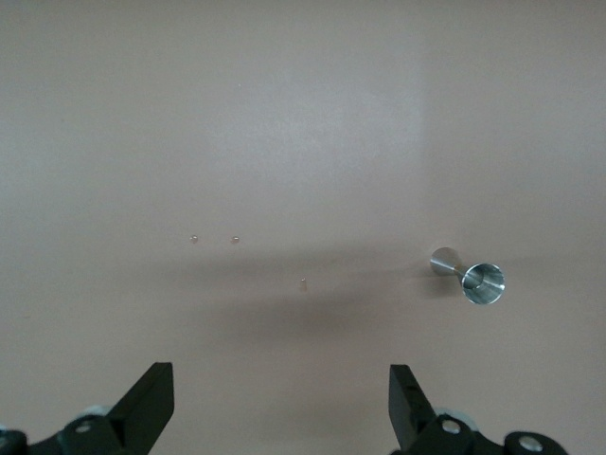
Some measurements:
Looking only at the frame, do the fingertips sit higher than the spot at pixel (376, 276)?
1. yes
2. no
2.
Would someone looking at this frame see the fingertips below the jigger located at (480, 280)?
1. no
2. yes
2.
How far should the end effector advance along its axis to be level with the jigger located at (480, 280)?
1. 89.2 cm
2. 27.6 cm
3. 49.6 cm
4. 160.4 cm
2.
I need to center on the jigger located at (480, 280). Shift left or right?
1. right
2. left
1.
